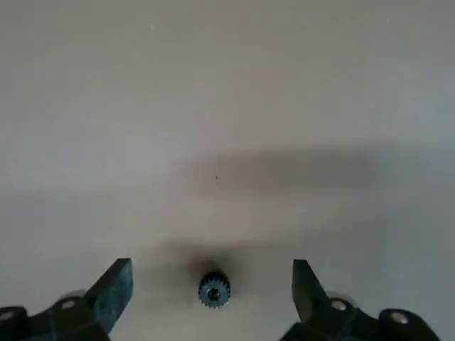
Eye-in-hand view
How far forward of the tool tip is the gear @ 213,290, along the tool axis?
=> ~2.7 cm
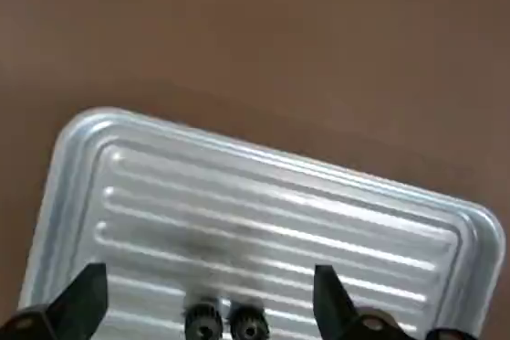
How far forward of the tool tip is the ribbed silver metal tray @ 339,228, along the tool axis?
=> ~5.5 cm
